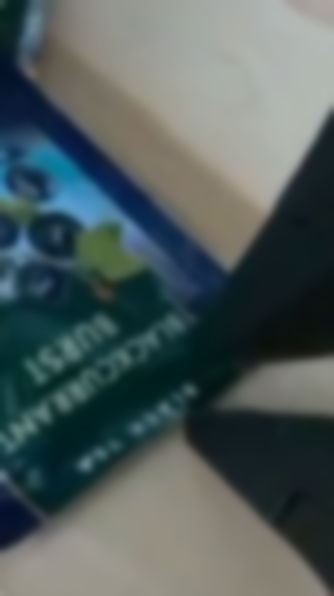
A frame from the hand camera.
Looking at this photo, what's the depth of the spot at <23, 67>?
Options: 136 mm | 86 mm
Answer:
136 mm
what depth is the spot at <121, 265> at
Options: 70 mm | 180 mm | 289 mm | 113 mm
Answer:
113 mm
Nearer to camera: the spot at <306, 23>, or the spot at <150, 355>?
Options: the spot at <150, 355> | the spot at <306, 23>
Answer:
the spot at <150, 355>
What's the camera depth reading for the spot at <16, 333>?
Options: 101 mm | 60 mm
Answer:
101 mm
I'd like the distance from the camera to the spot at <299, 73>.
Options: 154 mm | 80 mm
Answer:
154 mm
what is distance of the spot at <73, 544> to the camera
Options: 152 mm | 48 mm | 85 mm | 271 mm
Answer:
85 mm
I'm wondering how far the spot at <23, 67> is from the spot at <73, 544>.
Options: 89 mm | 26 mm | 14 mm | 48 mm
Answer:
89 mm
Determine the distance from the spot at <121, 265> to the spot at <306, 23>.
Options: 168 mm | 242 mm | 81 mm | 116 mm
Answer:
81 mm
